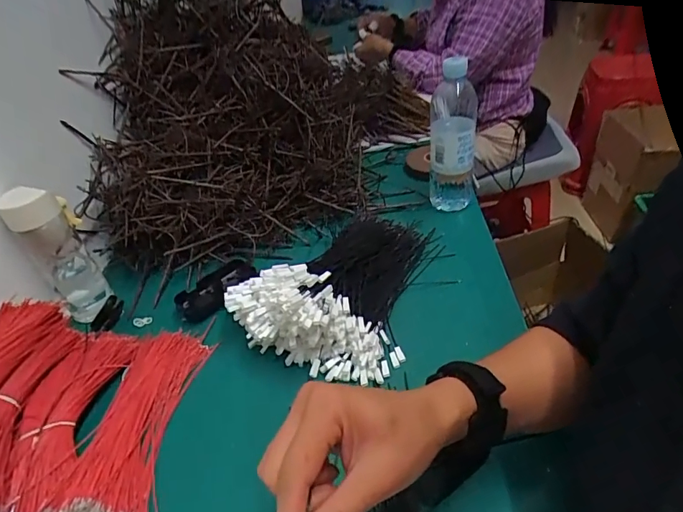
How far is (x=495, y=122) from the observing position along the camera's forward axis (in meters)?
1.254

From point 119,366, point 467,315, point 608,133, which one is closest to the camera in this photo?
point 119,366

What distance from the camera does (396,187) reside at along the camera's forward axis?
0.795m

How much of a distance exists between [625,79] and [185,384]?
7.090 ft

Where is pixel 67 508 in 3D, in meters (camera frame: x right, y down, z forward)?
(-0.235, 0.217, 0.388)

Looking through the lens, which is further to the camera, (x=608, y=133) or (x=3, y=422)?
(x=608, y=133)

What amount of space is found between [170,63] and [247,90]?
18.1 centimetres

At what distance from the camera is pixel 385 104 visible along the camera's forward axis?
39.57 inches

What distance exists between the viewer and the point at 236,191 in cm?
68.7

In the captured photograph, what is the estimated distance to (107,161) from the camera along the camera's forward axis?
2.193 feet

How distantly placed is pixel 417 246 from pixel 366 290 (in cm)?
13.3

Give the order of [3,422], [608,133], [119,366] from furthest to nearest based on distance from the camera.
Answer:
[608,133]
[119,366]
[3,422]

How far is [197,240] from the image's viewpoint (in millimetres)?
660

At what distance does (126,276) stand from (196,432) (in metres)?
0.274

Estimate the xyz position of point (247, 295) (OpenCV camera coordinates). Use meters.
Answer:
(-0.107, 0.045, 0.516)

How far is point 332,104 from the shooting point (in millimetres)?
828

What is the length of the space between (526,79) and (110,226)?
3.646 feet

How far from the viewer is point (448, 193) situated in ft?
2.433

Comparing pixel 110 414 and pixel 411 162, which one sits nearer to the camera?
pixel 110 414

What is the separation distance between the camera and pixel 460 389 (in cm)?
30.9

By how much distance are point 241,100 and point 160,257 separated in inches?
11.10

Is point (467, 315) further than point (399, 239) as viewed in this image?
No

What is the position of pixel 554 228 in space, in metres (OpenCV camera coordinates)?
(0.645, -0.083, 1.366)
